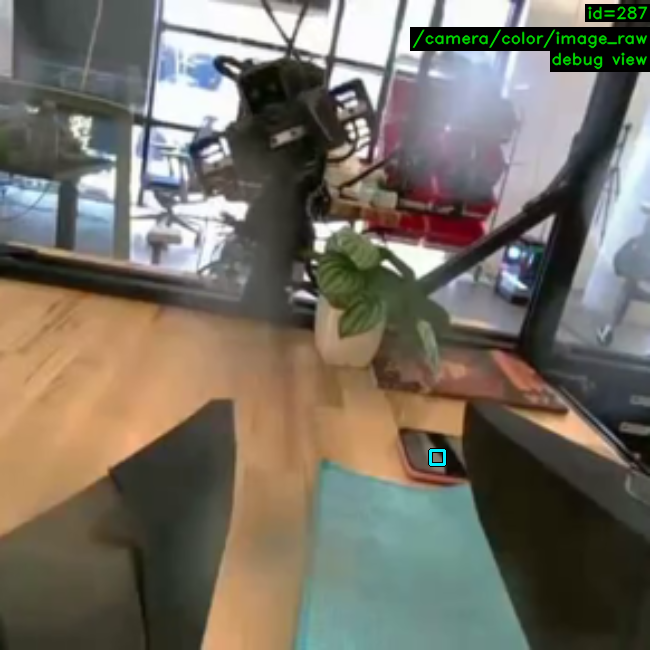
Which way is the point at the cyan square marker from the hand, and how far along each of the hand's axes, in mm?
Right 96 millimeters; down 198 millimeters; forward 308 millimeters

